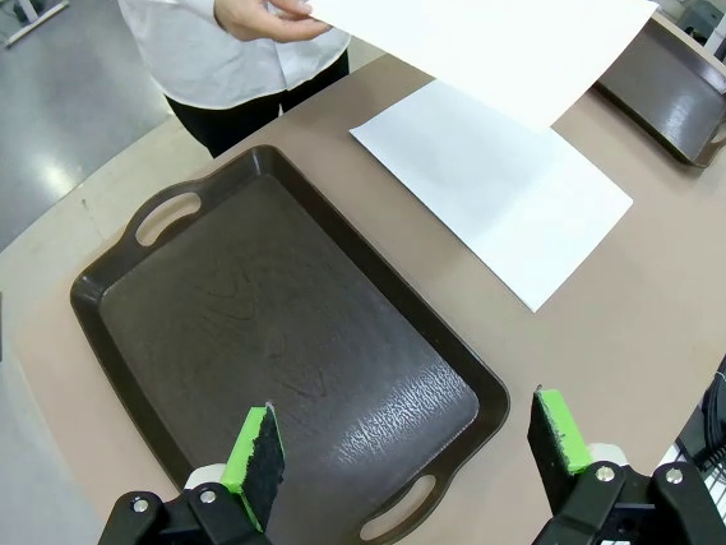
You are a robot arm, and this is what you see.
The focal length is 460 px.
Input: How far back from the lens is the surface at (204, 112) (inches)? Format: JSON
Output: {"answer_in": 25.1}
Input: How far is the surface at (459, 531) from where the picture was taken (inches)? Format: JSON
Output: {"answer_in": 14.6}
Input: What's the straight distance from the surface at (657, 455) over to the surface at (204, 112) (inches)? Format: JSON
Output: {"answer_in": 29.2}
Input: Looking at this photo, is the surface at (276, 299) or the surface at (28, 234) farther from where the picture was taken? Format: JSON
Output: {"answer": "surface at (28, 234)"}
Input: How far is the surface at (249, 323) from where the picture was taken (inches)? Format: JSON
Output: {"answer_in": 17.4}
Input: the camera and the surface at (657, 455) less than 30 in apart? Format: JSON
Output: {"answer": true}
